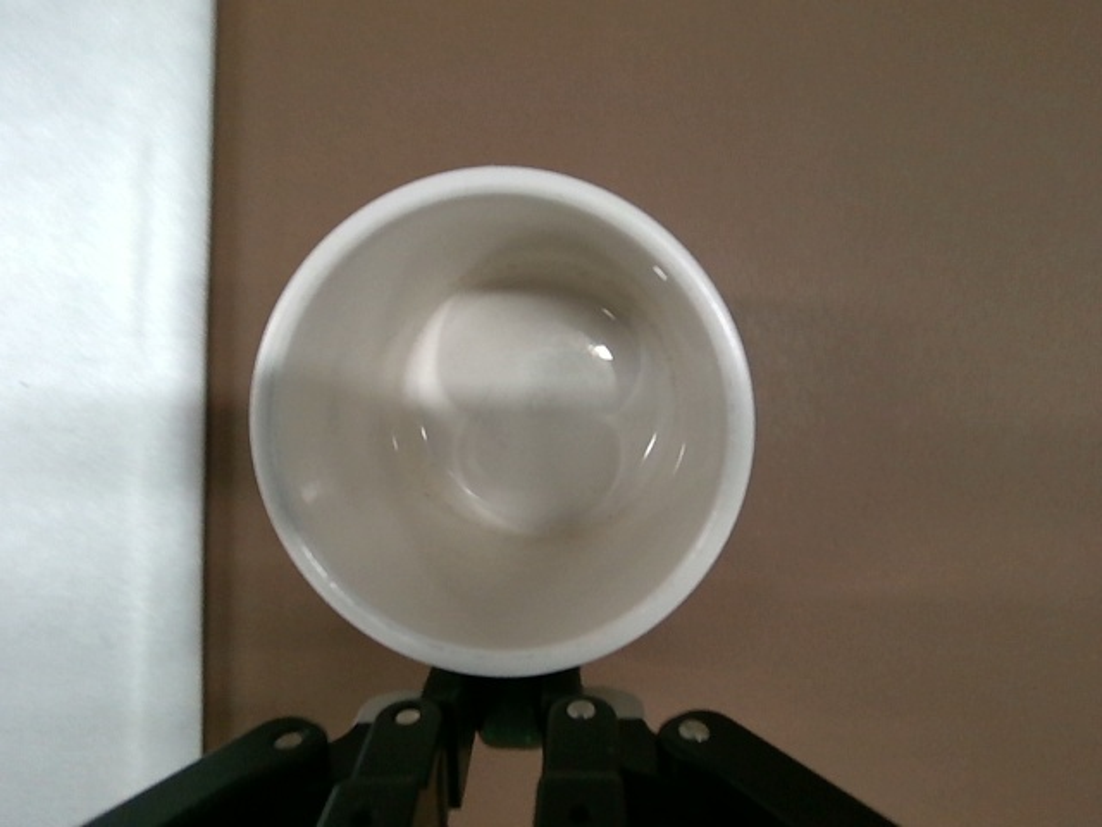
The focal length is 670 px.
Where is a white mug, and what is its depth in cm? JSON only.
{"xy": [503, 412], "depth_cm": 19.4}
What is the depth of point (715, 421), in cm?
14.1
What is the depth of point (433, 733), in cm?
11.2
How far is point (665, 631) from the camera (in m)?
0.223
